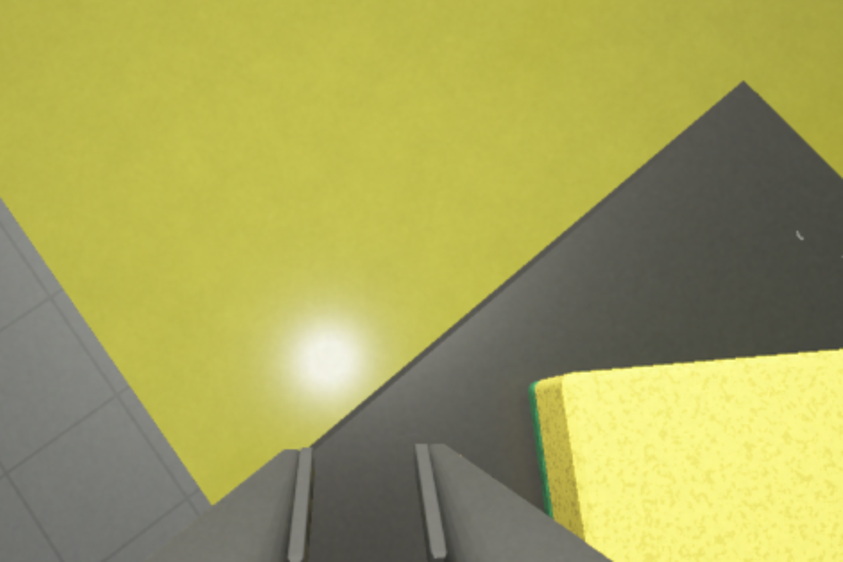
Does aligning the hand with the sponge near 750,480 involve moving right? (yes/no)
Yes.

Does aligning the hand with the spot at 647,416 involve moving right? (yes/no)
Yes.

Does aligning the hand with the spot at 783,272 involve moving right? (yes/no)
Yes.

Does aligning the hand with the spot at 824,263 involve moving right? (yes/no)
Yes.

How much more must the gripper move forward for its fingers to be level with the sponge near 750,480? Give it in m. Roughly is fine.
0.04 m from the fingertips.

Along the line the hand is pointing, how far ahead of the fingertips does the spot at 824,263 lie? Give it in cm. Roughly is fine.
Close to 11 cm.

